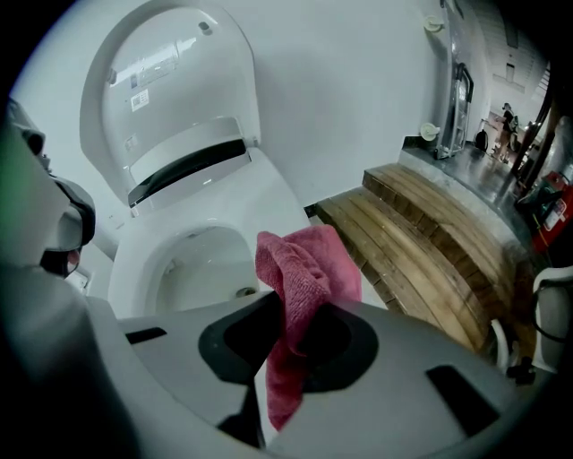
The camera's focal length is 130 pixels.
So how far away from us is the surface at (198, 144) in this picture? No need to be exact. Don't use digits.

twenty-six centimetres

Which of the surface at (381, 163) and the surface at (236, 106) is the camera farther from?

the surface at (381, 163)

closer to camera: the surface at (386, 297) or the surface at (193, 243)?

the surface at (193, 243)

